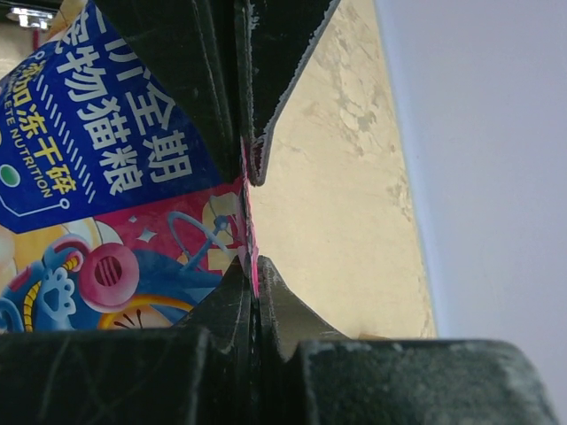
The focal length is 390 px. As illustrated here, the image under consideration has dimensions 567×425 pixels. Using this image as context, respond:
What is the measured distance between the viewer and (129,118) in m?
0.142

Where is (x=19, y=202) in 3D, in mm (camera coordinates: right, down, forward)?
(-131, -5, 181)

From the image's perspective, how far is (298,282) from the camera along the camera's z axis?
499 mm

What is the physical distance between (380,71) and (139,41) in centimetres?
63.4

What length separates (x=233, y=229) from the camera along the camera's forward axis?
0.446ft

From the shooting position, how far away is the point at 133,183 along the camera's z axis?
151 mm

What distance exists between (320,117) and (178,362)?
1.795 feet

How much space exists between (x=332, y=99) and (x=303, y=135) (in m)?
0.086

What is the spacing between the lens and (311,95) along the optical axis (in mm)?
550

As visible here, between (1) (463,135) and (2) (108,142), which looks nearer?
(2) (108,142)

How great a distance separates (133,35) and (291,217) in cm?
42.9

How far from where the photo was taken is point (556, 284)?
0.553m

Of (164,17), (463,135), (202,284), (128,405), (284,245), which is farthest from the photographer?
(463,135)

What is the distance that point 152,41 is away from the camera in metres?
0.080

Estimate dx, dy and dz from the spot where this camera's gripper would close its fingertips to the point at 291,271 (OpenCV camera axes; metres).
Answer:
(0.021, 0.048, 0.348)

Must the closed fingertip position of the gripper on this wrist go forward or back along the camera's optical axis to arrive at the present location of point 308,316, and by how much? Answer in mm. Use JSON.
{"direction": "back", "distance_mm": 60}

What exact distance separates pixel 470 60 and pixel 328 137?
0.251 metres

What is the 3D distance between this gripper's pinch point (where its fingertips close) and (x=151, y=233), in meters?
0.047

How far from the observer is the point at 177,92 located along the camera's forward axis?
0.301 feet

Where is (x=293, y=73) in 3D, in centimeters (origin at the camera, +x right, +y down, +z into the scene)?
(0.2, -3.2, 8.8)

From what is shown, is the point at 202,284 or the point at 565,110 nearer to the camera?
the point at 202,284

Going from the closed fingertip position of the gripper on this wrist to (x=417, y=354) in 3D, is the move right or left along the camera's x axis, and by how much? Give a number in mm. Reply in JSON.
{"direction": "right", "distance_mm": 23}

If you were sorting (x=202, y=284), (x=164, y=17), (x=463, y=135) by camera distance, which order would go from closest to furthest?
1. (x=164, y=17)
2. (x=202, y=284)
3. (x=463, y=135)

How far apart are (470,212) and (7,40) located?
0.641m

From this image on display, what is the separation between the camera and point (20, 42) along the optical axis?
33.6 cm

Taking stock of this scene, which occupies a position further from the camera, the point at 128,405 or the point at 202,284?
the point at 202,284

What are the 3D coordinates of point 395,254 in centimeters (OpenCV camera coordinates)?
(17.7, 6.7, 62.4)
